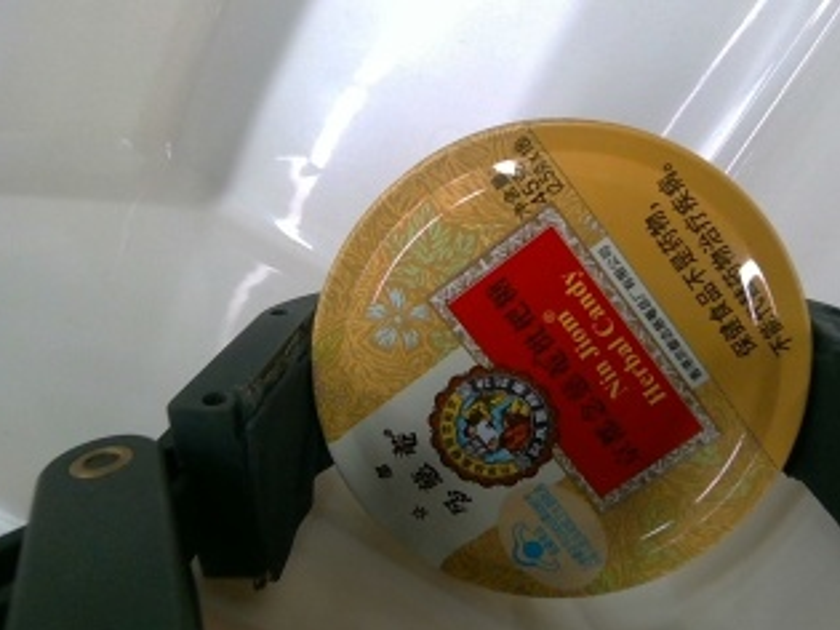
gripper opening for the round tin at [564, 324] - 6 cm
